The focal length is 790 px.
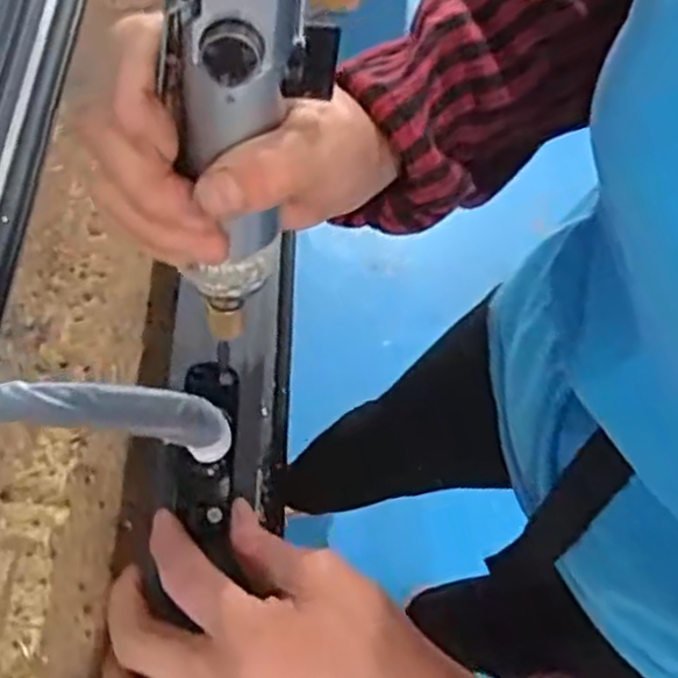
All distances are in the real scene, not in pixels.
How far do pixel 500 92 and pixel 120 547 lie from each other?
0.306 meters

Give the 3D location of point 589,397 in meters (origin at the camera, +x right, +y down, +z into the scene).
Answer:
(0.107, 0.025, 0.384)

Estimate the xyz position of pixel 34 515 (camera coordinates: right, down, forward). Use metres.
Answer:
(-0.176, 0.102, 0.438)

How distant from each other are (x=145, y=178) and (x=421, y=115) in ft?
0.380

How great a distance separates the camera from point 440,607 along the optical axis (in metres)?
0.684

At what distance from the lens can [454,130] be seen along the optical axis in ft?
1.167

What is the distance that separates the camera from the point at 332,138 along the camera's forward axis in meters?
0.268

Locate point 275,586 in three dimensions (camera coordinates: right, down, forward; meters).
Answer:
(-0.031, 0.110, 0.360)

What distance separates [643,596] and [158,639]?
0.818 feet

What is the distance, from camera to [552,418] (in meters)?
0.452

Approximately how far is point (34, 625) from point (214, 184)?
0.943ft

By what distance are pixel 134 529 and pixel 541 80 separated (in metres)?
0.310

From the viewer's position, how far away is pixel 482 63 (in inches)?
13.55

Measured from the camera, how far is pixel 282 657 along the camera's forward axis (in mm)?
319

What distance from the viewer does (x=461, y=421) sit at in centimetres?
85.5

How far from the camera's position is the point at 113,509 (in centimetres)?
44.5

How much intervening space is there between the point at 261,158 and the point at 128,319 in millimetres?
267

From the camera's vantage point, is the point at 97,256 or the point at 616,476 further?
the point at 97,256

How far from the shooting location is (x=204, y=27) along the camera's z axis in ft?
0.760
